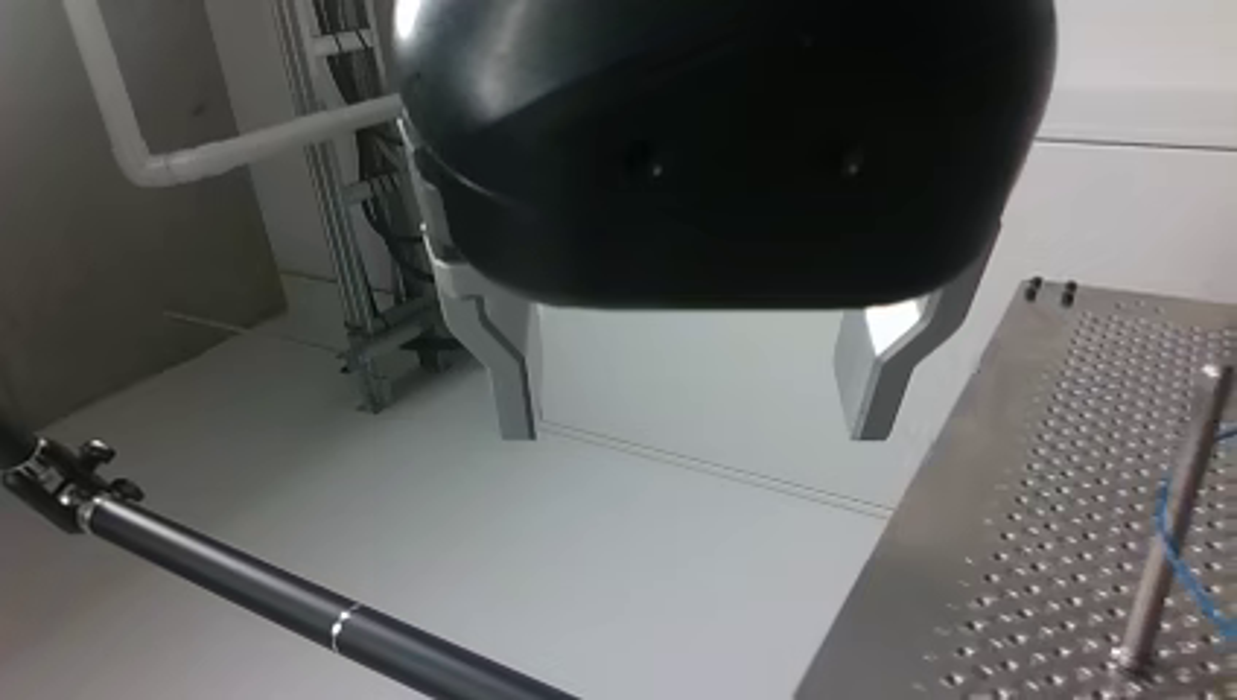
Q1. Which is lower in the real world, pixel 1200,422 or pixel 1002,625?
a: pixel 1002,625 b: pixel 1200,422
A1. a

